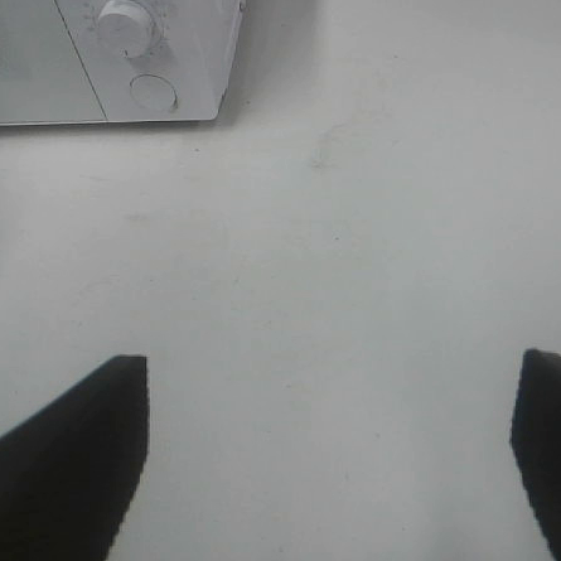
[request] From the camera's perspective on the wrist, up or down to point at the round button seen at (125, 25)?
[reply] up
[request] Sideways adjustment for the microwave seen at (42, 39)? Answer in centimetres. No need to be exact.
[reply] left: 20 centimetres
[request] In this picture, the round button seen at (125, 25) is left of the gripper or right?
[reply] left
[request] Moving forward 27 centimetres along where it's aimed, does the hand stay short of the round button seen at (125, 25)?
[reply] yes
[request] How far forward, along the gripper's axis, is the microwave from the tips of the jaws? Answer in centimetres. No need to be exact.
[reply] 39 centimetres
